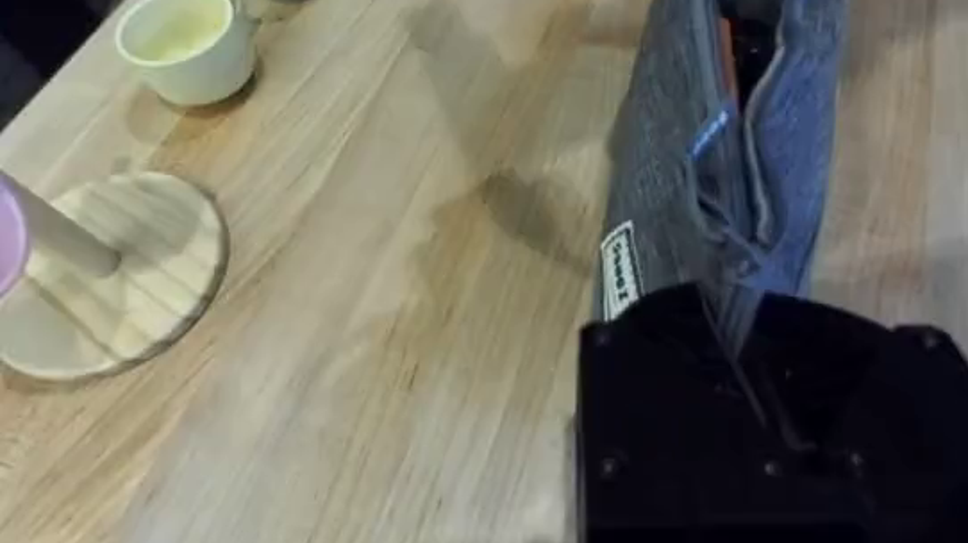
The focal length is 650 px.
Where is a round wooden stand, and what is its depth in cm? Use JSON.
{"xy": [90, 322], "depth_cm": 27.1}
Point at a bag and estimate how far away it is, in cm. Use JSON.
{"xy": [724, 122], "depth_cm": 19.3}
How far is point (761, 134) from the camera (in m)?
0.194
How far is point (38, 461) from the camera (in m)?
0.252
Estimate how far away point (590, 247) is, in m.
0.290
